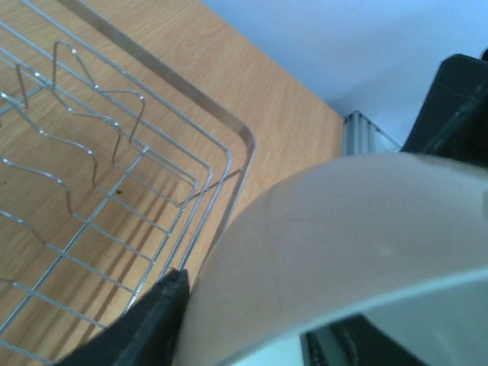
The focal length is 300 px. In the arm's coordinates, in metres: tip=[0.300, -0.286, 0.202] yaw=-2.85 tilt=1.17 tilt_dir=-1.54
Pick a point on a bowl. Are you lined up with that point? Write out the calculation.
Bowl: at (358, 245)
Spot straight below the gripper: (113, 351)
Error right in the picture ≈ -0.002 m
Error up in the picture ≈ -0.005 m (measured parallel to the ground, though from here the point appears above the landing spot)
Picture right, in the arm's axes = (cos(yaw), sin(yaw)) = (cos(-2.85), sin(-2.85)) = (-0.958, -0.287)
Picture up, in the arm's axes = (-sin(yaw), cos(yaw)) = (0.287, -0.958)
Move = error right × picture right + error up × picture up = -0.002 × (-0.958, -0.287) + (-0.005) × (0.287, -0.958) = (0.000, 0.005) m
Goal = tip + move = (0.300, -0.286) + (0.000, 0.005) = (0.300, -0.281) m
Distance to move = √(0.000² + 0.005²) = 0.005 m
Lined up (within 0.02 m)? 0.005 < 0.02, so yes
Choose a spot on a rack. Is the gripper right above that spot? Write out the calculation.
Rack: at (113, 152)
Spot straight below the gripper: (113, 351)
Error right in the picture ≈ -0.047 m
Error up in the picture ≈ 0.176 m
Picture right, in the arm's axes = (cos(yaw), sin(yaw)) = (cos(-2.85), sin(-2.85)) = (-0.958, -0.287)
Picture up, in the arm's axes = (-sin(yaw), cos(yaw)) = (0.287, -0.958)
Move = error right × picture right + error up × picture up = -0.047 × (-0.958, -0.287) + 0.176 × (0.287, -0.958) = (0.096, -0.155) m
Goal = tip + move = (0.300, -0.286) + (0.096, -0.155) = (0.396, -0.441) m
Distance to move = √(0.096² + (-0.155)²) = 0.182 m
Lined up (within 0.02 m)? 0.182 ≥ 0.02, so no
